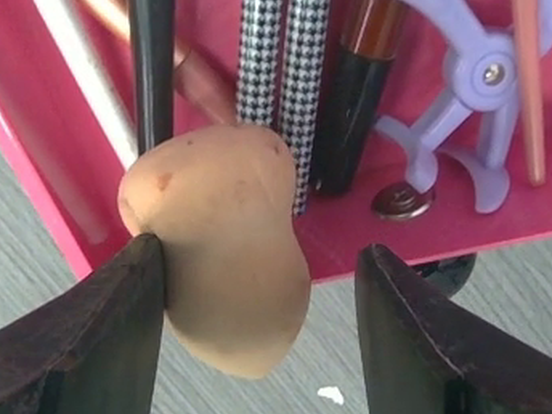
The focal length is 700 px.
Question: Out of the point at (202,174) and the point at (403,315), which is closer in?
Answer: The point at (403,315).

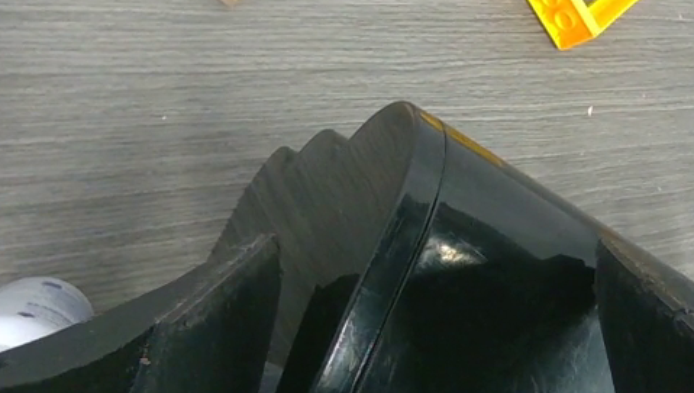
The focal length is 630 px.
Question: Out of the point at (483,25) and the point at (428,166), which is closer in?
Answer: The point at (428,166).

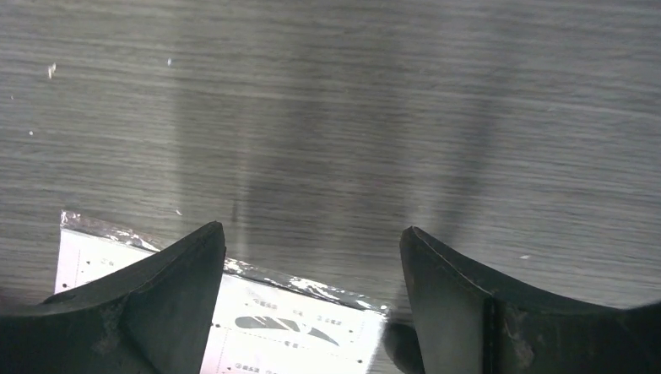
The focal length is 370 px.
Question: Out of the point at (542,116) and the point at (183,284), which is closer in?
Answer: The point at (183,284).

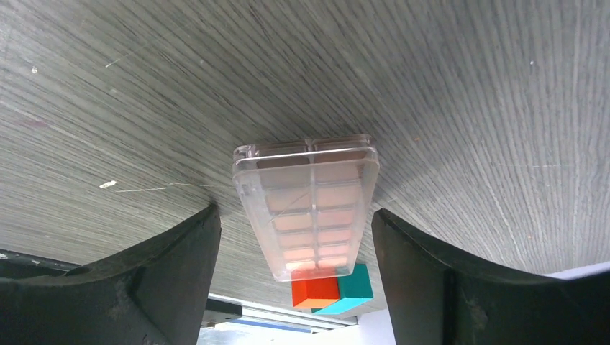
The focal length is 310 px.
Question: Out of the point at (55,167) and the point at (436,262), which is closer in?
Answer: The point at (436,262).

